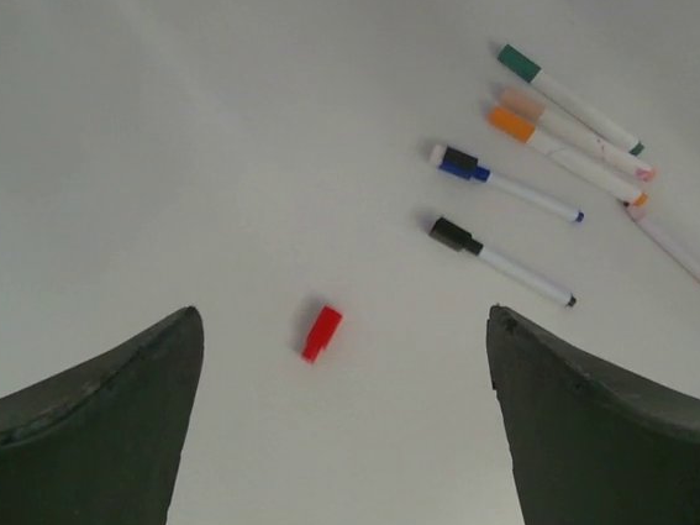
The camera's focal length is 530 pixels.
If the red pen at <675, 250> slid into the blue pen at <504, 182>, which way would the blue pen at <504, 182> get knocked from the camera's view, left or right? Left.
Sliding the red pen at <675, 250> toward the black pen at <500, 263>? Push it right or left, as the camera sees it? Left.
Would a sideways shift to the camera's left take the gripper toward or away from the orange pen at <564, 156>? Away from.
In pixel coordinates where y counts downward from the top row, which of the blue pen at <504, 182> or the black pen at <500, 263> has the larger y value? The black pen.
